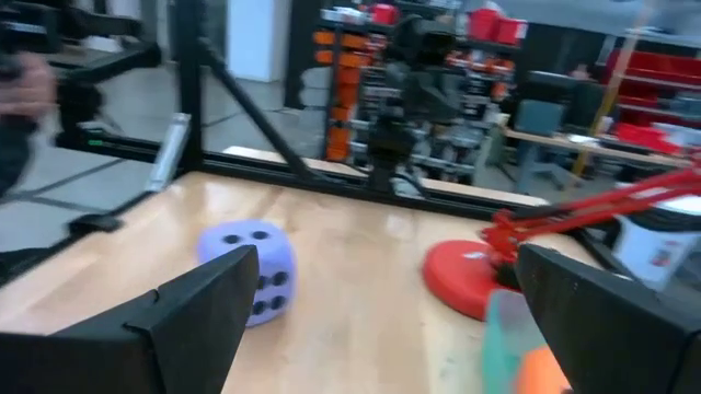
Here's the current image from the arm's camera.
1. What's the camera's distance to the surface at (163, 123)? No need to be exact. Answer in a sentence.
The surface at (163, 123) has a depth from the camera of 343 cm.
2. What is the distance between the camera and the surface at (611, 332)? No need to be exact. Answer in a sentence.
By my estimate, the surface at (611, 332) is 7 cm from the camera.
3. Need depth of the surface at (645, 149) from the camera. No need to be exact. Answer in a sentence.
The camera sees the surface at (645, 149) at a depth of 199 cm.
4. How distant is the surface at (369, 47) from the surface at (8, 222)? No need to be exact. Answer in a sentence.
Between the surface at (8, 222) and the surface at (369, 47), the distance is 222 cm.
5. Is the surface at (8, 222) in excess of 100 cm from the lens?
Yes.
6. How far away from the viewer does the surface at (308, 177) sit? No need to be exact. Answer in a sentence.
From where the picture was taken, the surface at (308, 177) is about 67 cm away.
